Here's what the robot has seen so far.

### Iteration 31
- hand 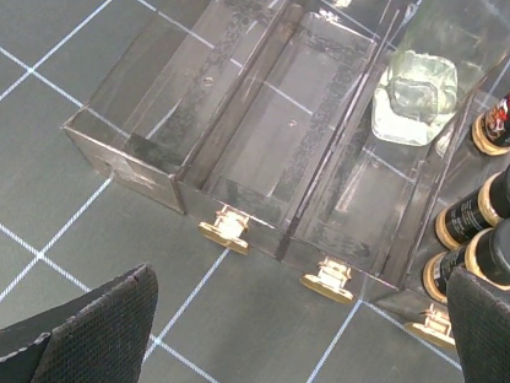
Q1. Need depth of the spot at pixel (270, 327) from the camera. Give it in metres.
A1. About 0.345 metres.

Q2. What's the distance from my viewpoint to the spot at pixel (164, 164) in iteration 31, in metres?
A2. About 0.384 metres.

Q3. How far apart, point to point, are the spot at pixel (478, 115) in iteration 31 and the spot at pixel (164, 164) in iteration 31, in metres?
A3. About 0.277 metres.


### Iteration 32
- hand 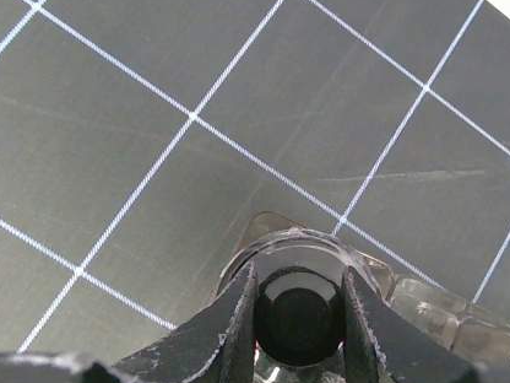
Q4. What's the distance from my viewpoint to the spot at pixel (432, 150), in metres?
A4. About 0.309 metres.

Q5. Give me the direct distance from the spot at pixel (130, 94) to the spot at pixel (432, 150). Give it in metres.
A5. About 0.191 metres.

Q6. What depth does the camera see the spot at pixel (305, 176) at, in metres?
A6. About 0.296 metres.

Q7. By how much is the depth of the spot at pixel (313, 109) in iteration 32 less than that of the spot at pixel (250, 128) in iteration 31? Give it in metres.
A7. 0.098 metres.

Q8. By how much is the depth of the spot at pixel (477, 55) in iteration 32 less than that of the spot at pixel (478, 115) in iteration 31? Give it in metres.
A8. 0.093 metres.

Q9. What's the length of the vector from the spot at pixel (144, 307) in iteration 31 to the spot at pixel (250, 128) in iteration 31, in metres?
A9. About 0.275 metres.

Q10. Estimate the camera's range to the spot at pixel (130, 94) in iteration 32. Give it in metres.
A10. About 0.289 metres.

